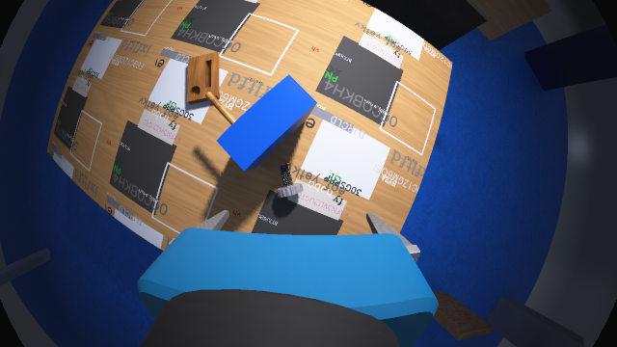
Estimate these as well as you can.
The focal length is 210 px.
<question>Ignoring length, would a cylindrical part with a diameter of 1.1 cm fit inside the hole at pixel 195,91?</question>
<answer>Yes</answer>
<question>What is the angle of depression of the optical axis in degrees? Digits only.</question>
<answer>82</answer>
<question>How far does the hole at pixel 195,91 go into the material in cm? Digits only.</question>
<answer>1.1</answer>
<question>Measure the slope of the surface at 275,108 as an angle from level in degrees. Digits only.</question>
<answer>0</answer>
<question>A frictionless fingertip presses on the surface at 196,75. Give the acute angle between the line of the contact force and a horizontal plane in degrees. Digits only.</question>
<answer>90</answer>
